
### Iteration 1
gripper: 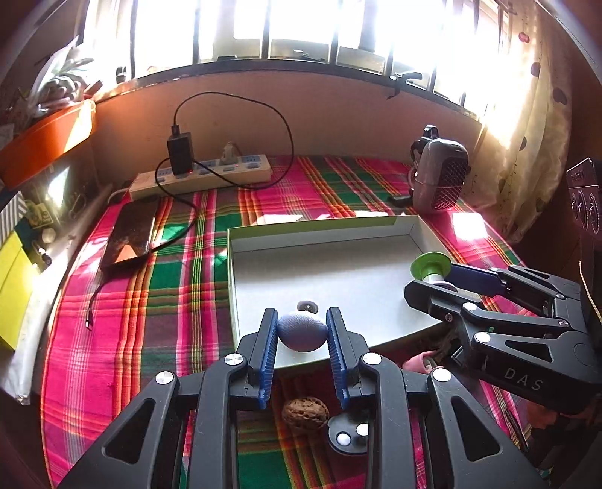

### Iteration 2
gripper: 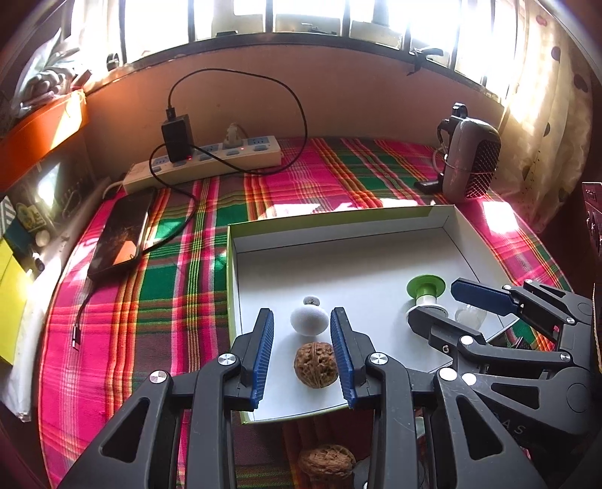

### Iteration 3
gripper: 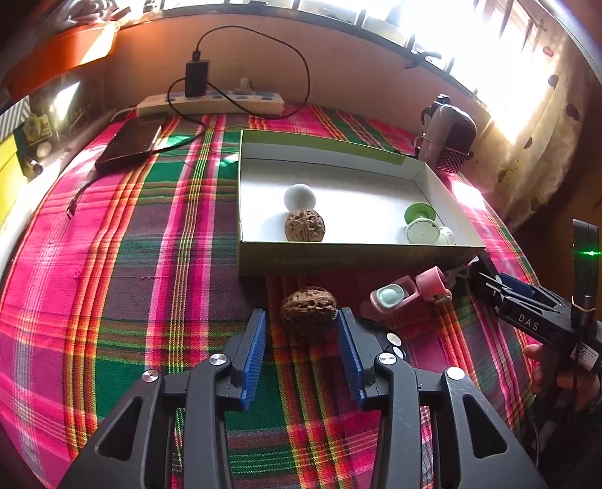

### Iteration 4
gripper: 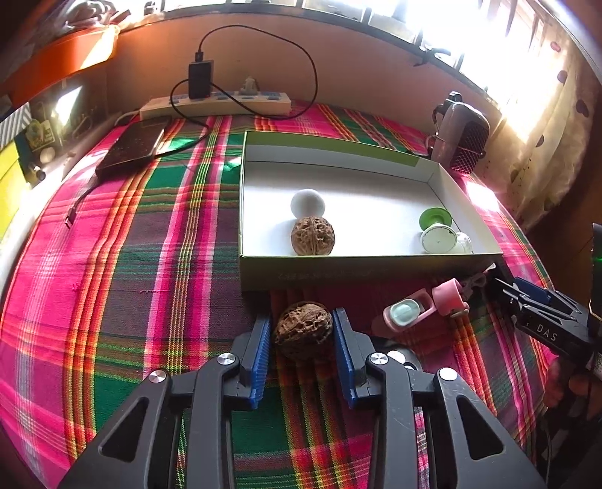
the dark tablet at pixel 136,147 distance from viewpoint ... 19.6 cm
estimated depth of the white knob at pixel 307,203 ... 16.3 cm
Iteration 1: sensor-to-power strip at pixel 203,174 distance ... 34.3 cm
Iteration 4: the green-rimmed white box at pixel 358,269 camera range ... 13.2 cm
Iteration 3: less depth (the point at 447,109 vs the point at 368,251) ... the point at 368,251
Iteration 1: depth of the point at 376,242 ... 28.2 cm
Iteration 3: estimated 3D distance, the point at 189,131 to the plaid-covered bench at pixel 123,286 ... 23.8 cm
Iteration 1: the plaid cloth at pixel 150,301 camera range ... 19.6 cm
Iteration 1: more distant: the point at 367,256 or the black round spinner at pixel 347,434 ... the point at 367,256
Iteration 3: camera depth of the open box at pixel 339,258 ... 14.7 cm
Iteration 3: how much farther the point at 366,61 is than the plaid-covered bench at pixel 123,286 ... 24.2 cm
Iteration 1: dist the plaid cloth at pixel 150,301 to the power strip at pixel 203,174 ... 23.2 cm
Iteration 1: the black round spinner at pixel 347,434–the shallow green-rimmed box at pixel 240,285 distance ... 16.3 cm
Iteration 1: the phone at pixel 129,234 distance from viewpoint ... 24.5 cm
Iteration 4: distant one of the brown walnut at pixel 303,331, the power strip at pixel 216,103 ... the power strip
